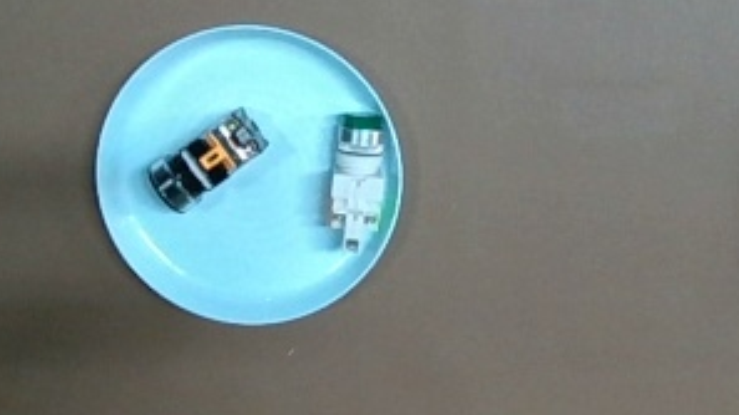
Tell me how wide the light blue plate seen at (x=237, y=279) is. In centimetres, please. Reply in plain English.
The span of the light blue plate seen at (x=237, y=279) from edge to edge is 18.7 centimetres.

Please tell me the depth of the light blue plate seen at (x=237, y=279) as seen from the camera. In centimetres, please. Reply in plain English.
The depth of the light blue plate seen at (x=237, y=279) is 60.9 centimetres.

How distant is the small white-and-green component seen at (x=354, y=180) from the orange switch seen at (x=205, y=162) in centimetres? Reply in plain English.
As the crow flies, the orange switch seen at (x=205, y=162) to the small white-and-green component seen at (x=354, y=180) is 8.8 centimetres.

